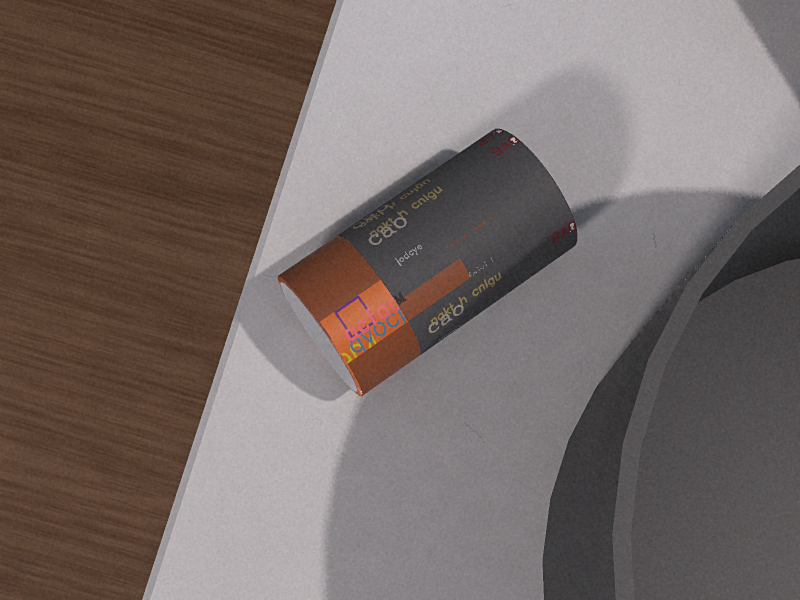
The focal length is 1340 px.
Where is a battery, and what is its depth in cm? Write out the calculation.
Pixel: (430, 259)
Opposite edges: (313, 340), (551, 177)
Apparent size = sqrt((551 - 313)^2 + (340 - 177)^2) = 288 px
Actual size ≈ 6.5 cm
Distance = focal length * actual size / apparent size = 1340 * 6.5 / 288 = 30.2 cm
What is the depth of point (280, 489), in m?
0.309
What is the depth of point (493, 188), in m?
0.294
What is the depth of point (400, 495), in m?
0.310
